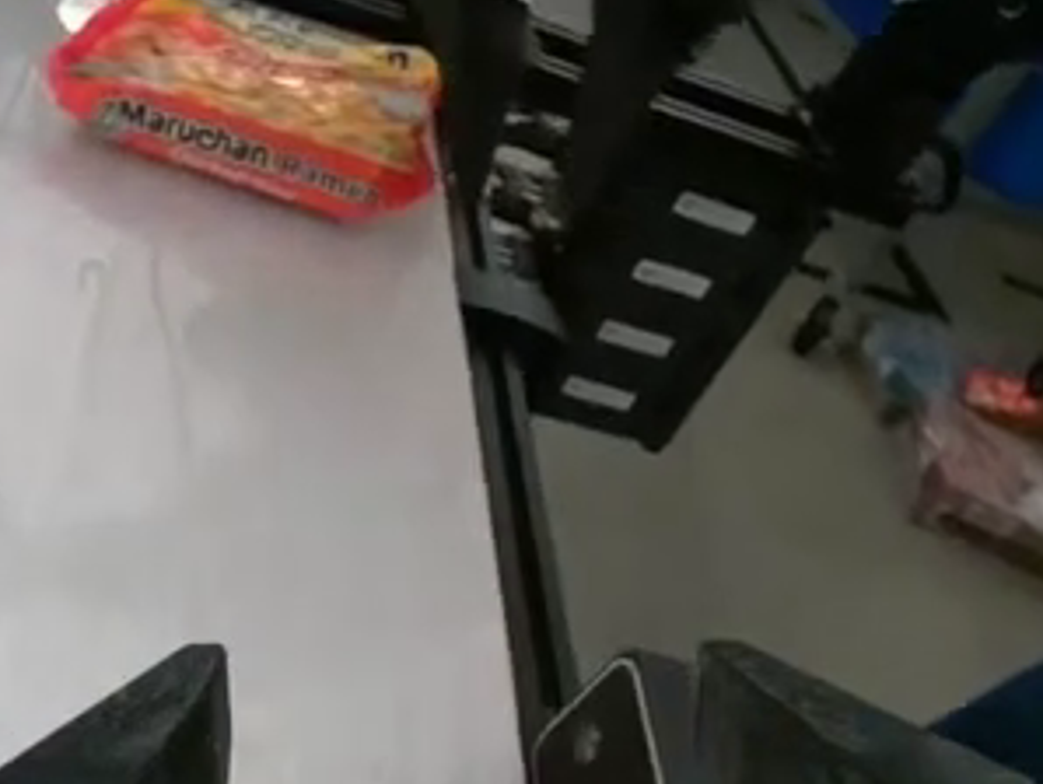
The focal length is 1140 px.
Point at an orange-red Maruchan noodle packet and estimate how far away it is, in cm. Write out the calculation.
Location: (229, 89)
Opposite edges: (65, 46), (426, 147)
Size in the image = √((426 − 65)² + (147 − 46)²) = 375 px
Real size ≈ 12.9 cm
Depth = focal length × real size ÷ size in the image = 1140 × 12.9 ÷ 375 = 39.2 cm
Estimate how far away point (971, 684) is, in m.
1.754
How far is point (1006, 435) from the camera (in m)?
2.143
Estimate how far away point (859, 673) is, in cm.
168.5
